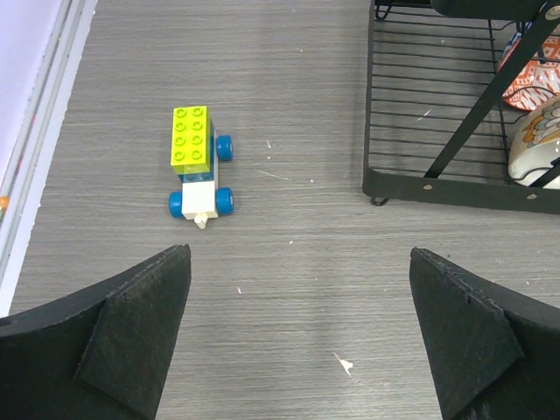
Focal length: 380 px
Find the distance between the yellow-and-white toy car @ (198, 162) and the camera.
[1] 24 inches
[2] 14 inches
2
Which is nearer to us in this shot, the spot at (10, 31) or the rack @ (494, 189)?
[1] the spot at (10, 31)
[2] the rack @ (494, 189)
2
In this picture, how far from the camera is the spot at (131, 199)?
[1] 8 inches
[2] 16 inches
[3] 11 inches
[4] 23 inches
2
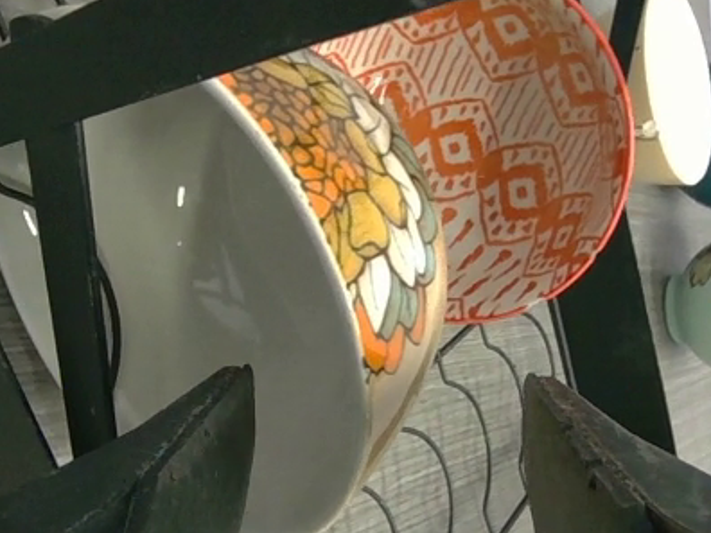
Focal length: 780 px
Find the distance between the spot at (273, 212) and the camera.
[1] 2 inches
[2] 5 inches
2
Which is nearer to us in this shot, the spot at (196, 532) or the spot at (632, 24)?
[1] the spot at (632, 24)
[2] the spot at (196, 532)
2
In this picture, how far from the camera is the spot at (33, 266)?
[1] 15 inches
[2] 8 inches
2
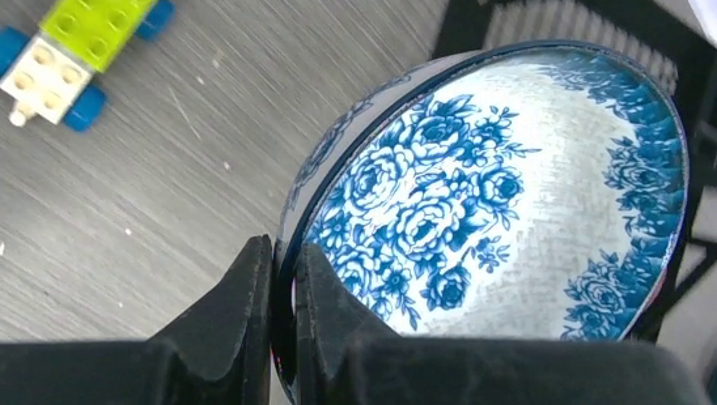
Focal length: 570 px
Find the distance between the toy brick car @ (79, 22) and the camera.
[1] 4 inches
[2] 9 inches
[3] 20 inches
2
Which is nearer to us in this shot, the spot at (454, 199) or the spot at (267, 258)?
[1] the spot at (454, 199)
[2] the spot at (267, 258)
2
In this picture, how far from the camera is the blue-patterned white bowl @ (495, 205)?
[1] 4 inches
[2] 8 inches
2
